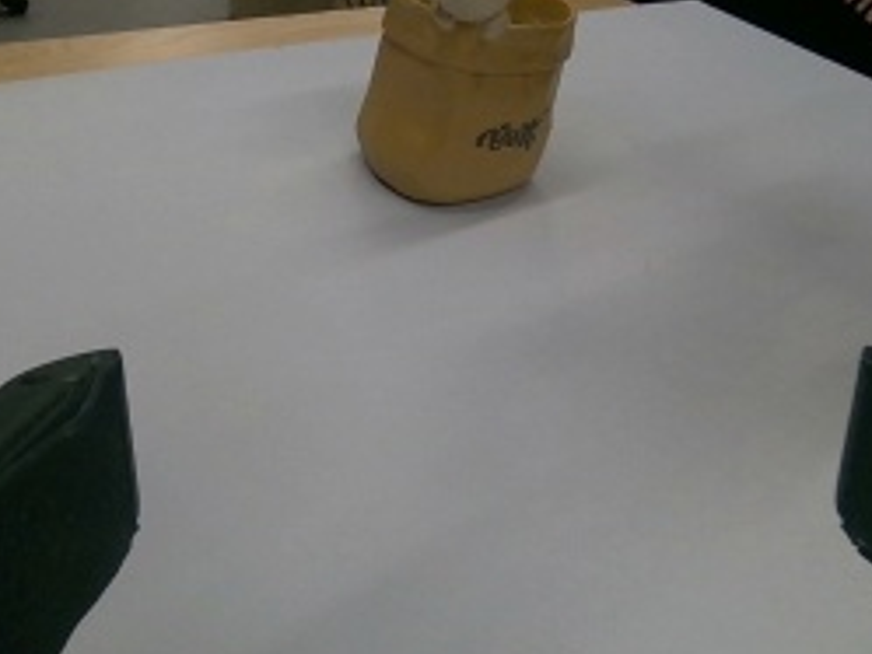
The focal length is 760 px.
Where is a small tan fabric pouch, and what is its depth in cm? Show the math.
Position in the image: (460, 99)
Edges: (379, 46), (556, 91)
Apparent span = √((556 − 379)² + (91 − 46)²) = 183 px
Actual span ≈ 7.4 cm
Distance = focal length × actual span / apparent span = 760 × 7.4 / 183 = 30.7 cm
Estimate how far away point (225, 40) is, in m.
0.475
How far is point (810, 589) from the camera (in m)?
0.205
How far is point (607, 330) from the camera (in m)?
0.279
